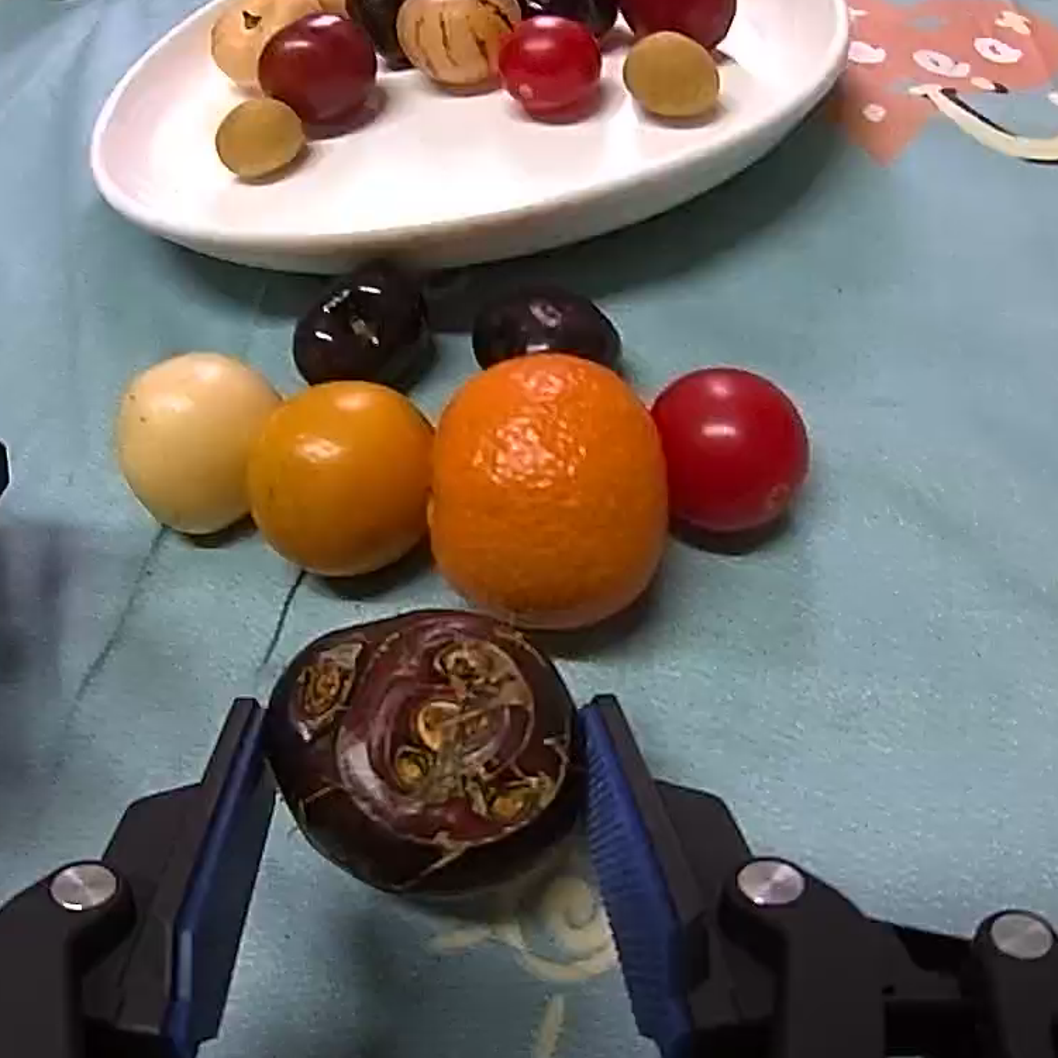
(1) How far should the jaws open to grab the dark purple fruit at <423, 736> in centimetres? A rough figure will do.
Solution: I'd say 4 cm.
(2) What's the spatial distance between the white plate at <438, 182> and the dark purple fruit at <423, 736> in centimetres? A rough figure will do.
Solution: Looks like 18 cm.
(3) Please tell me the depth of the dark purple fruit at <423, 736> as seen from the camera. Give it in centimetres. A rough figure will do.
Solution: Somewhere near 10 cm.
